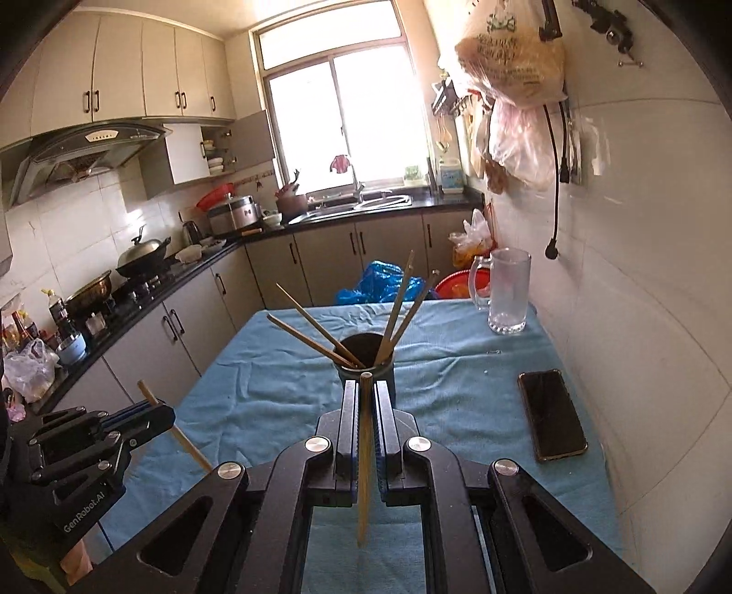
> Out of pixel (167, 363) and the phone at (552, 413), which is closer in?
That's the phone at (552, 413).
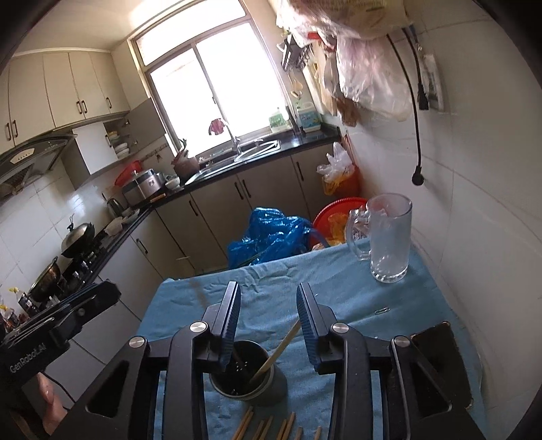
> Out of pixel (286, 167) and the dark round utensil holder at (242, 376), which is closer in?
That's the dark round utensil holder at (242, 376).
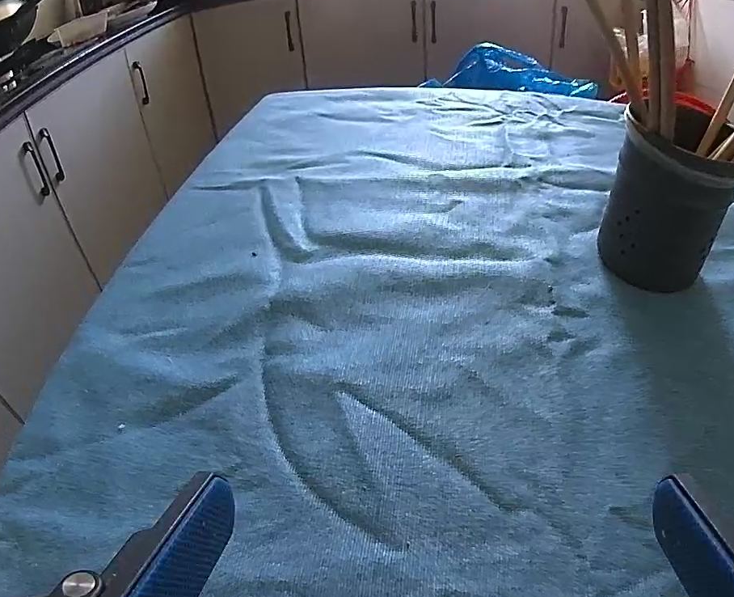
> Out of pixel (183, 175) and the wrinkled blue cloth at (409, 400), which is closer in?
That's the wrinkled blue cloth at (409, 400).
